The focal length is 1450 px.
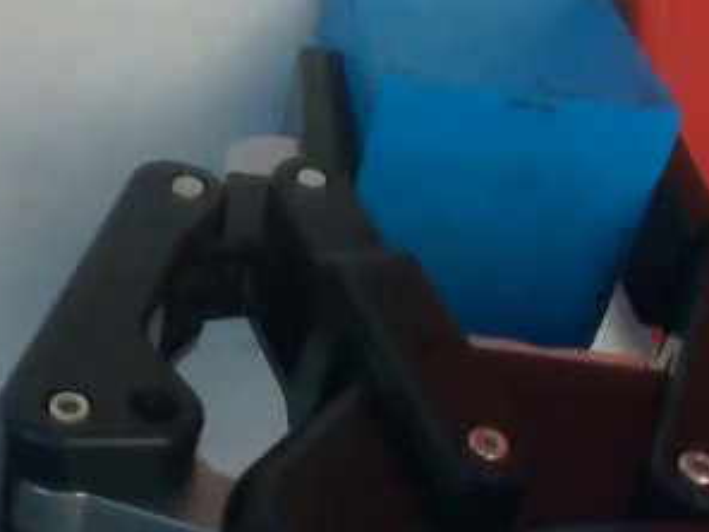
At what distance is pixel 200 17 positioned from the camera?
0.870 feet

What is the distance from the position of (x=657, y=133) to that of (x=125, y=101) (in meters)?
0.11

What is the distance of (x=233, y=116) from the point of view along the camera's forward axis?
277mm

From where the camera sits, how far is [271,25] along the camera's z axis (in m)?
0.27

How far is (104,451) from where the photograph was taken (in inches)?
5.87

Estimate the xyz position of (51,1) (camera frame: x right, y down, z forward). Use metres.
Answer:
(-0.054, -0.047, 0.257)

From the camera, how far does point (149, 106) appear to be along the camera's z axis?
0.27 m

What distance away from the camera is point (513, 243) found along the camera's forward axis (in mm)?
217

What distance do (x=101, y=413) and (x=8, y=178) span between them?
13.3 centimetres

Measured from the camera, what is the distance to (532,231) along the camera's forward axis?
0.22 meters

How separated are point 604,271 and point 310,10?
81mm

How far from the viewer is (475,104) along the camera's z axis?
20.5 centimetres

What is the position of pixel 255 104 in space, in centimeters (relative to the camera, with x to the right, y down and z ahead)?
(-1.9, -3.1, 27.7)

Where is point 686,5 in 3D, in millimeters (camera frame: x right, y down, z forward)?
(62, -48, 280)

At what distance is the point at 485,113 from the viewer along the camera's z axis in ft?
0.68

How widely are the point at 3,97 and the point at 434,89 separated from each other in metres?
0.10
